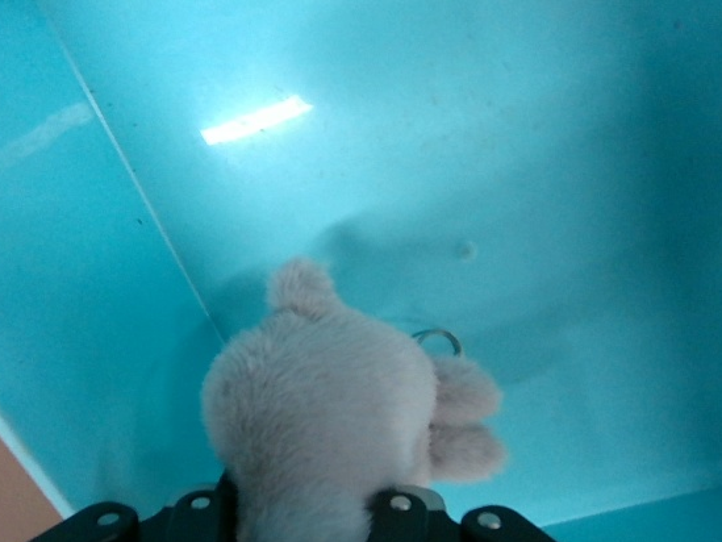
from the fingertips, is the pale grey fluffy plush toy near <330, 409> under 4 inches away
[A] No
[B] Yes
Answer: [B]
